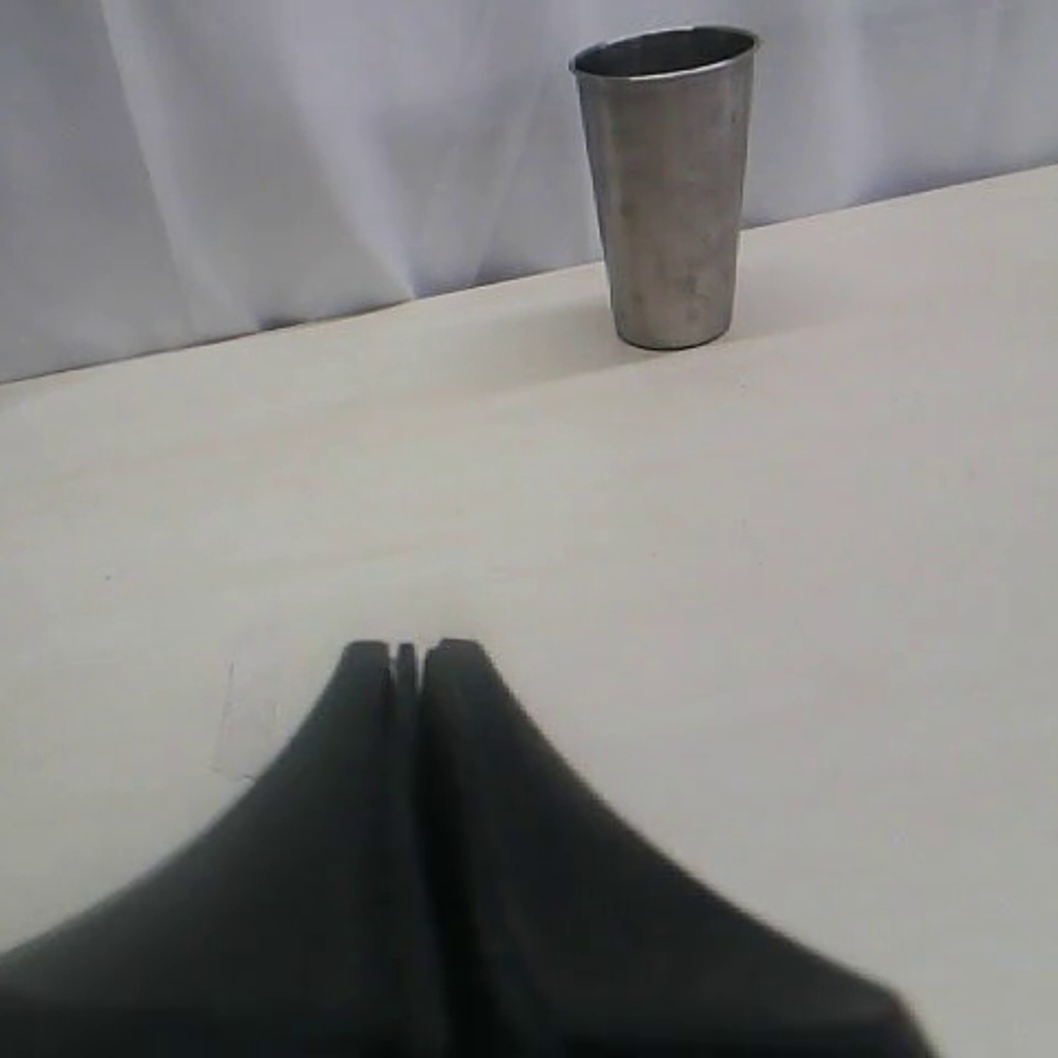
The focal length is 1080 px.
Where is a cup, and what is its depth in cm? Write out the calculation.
Pixel: (673, 181)
Edges: (591, 187), (743, 187)
Apparent span = 743 - 591 = 152 px
Real span ~ 7.2 cm
Distance from the camera = focal length * real span / apparent span = 1080 * 7.2 / 152 = 51.2 cm
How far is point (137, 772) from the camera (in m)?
0.37
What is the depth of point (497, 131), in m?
0.64
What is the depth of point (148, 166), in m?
0.60
